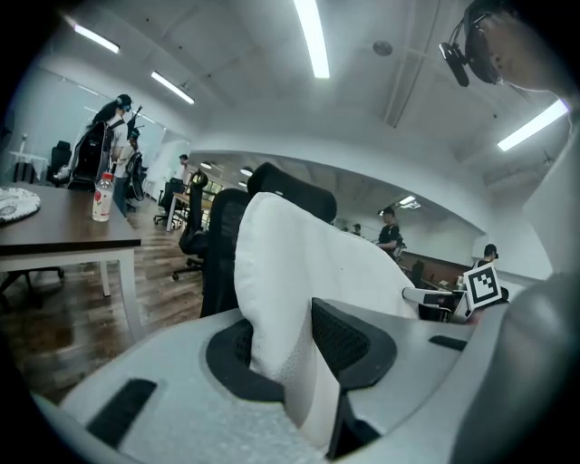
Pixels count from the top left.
> depth of point (216,115)
It's 3.15 meters away.
> Pick the nearer of point (207,264) and point (274,110).
That's point (207,264).
> How distant is point (199,130) from point (201,260)?
About 4.51 meters, straight-line.
> Tell me the distance from the camera to point (192,128).
It's roughly 3.07 meters from the lens.
> For this image, determine the depth of point (371,197).
The depth is 3.88 meters.
> Work out how far point (199,130) is from the camera's viewpoint.
It's roughly 3.28 meters from the lens.
> how far is point (207,264) from point (216,115) in real life
I'd say 5.15 meters.
